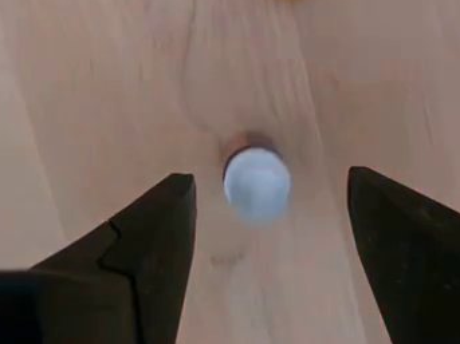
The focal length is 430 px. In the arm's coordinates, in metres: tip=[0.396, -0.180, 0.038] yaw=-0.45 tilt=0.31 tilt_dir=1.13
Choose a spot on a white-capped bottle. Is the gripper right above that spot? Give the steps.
White-capped bottle: pixel (256, 184)
Spot straight below the gripper: (273, 183)
Error right in the picture ~ -0.004 m
Error up in the picture ~ 0.000 m
Picture right, in the arm's axes = (cos(yaw), sin(yaw)) = (cos(-0.45), sin(-0.45)) = (0.900, -0.435)
Picture up, in the arm's axes = (-sin(yaw), cos(yaw)) = (0.435, 0.900)
Move = error right * picture right + error up * picture up = -0.004 * (0.900, -0.435) + 0.000 * (0.435, 0.900) = (-0.004, 0.002) m
Target = tip + move = (0.396, -0.180) + (-0.004, 0.002) = (0.392, -0.178) m
Distance to move = sqrt((-0.004)**2 + 0.002**2) = 0.004 m
Lined up (within 0.02 m)? 0.004 < 0.02, so yes
